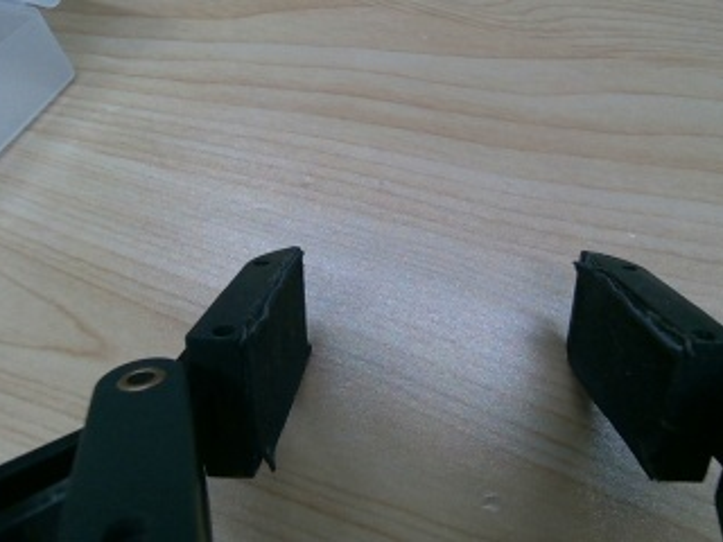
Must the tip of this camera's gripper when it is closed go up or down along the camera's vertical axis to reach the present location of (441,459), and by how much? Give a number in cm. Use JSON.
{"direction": "down", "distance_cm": 3.1}

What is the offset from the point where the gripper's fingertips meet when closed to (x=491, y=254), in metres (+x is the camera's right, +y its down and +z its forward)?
(0.014, -0.011, 0.005)

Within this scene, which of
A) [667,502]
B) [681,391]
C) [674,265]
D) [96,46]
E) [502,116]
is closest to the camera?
[681,391]

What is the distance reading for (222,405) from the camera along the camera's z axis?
6.8cm

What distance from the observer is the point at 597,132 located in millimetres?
134

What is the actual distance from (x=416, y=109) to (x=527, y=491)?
103 mm

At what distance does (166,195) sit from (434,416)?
0.09m

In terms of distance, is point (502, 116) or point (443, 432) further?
point (502, 116)

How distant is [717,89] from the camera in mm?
140

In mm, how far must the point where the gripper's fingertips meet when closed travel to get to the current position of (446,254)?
13

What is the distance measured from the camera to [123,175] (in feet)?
0.44

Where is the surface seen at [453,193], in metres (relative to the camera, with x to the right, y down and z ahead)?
(0.024, -0.020, 0.126)

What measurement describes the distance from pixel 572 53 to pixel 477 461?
12.8 centimetres

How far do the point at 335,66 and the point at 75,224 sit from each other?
0.279 feet

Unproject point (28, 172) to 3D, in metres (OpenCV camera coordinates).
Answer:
(-0.089, -0.026, 0.138)

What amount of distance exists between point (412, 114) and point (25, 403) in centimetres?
11.6

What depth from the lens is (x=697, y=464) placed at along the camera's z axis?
2.58 inches

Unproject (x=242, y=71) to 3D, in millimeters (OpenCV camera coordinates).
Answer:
(-36, -61, 153)

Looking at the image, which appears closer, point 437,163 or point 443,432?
point 443,432

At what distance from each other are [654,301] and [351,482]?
0.206ft

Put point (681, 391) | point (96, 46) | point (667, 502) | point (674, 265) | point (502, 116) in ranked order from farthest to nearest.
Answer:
point (96, 46)
point (502, 116)
point (674, 265)
point (667, 502)
point (681, 391)

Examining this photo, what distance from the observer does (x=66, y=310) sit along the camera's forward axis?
11.6 cm

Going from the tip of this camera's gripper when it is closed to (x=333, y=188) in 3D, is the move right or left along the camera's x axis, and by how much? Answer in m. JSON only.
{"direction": "left", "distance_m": 0.025}

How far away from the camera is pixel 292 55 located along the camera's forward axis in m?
0.15

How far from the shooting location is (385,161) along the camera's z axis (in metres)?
0.13

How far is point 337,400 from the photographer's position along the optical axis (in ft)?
0.34
